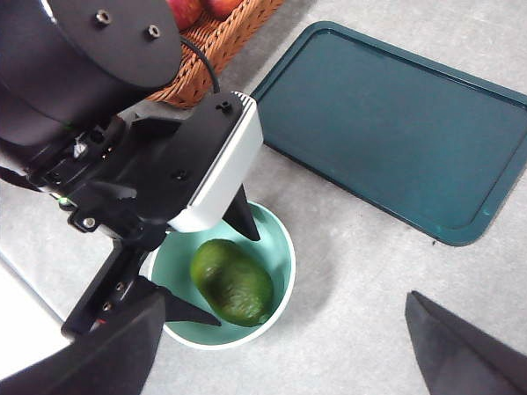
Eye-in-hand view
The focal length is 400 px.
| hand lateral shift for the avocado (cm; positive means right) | -4.1 |
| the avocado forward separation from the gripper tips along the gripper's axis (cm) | 16.4 |
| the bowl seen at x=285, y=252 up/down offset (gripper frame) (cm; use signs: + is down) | 8.0 |
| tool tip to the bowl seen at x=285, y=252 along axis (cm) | 19.1 |
